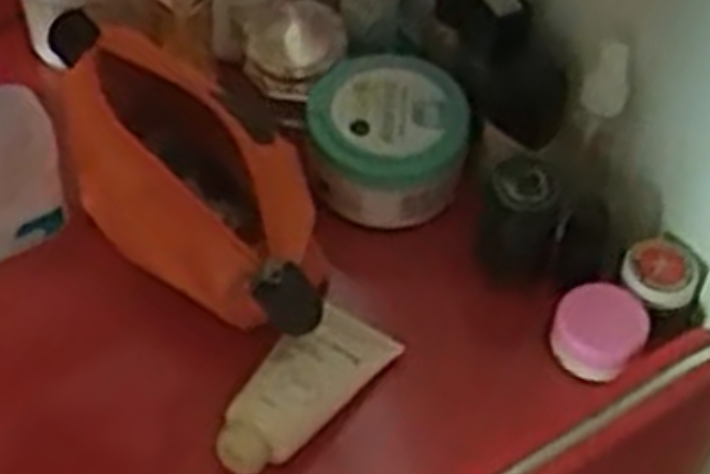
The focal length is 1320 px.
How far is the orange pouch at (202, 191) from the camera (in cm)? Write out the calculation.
Edges: (59, 16), (314, 329)
True span ~ 23.1 cm
Span in pixels = sqrt((314 - 59)**2 + (329 - 16)**2) = 404 px
Distance from the camera = focal length * true span / span in pixels = 1320 * 23.1 / 404 = 75.5 cm
